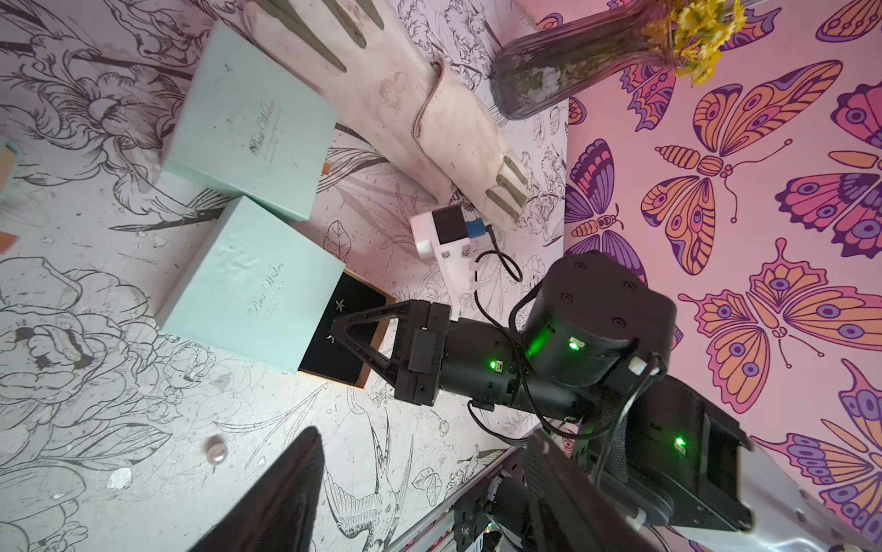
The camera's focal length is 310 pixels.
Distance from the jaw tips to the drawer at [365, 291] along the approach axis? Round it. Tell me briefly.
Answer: 20 cm in the pointing direction.
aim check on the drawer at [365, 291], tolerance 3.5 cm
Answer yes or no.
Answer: No.
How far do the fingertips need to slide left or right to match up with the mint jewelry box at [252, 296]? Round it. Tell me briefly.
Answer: Something like 12 cm left.
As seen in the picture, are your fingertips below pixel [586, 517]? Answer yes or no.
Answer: No.
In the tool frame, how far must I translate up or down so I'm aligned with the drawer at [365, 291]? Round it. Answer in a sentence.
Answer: It's 6 cm down in the gripper's frame.
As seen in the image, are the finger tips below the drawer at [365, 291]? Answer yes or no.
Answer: Yes.
